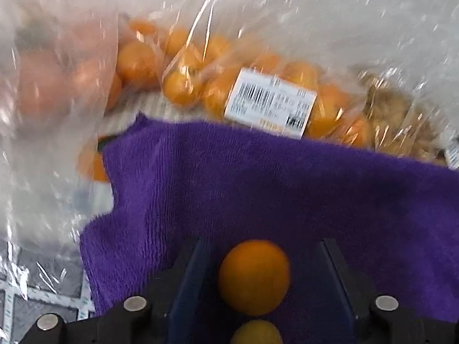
Q: Determine if the bigger orange at column 255, row 270 sits right or left of the purple towel at column 437, row 236 in the picture.
A: left
Q: Based on the photo, is the bigger orange at column 255, row 270 too wide to grip with fingers that open to 1 cm? Return a boolean.
A: true
Q: Does the purple towel at column 437, row 236 have to move farther from or closer to the camera to get to the bigger orange at column 255, row 270?
A: closer
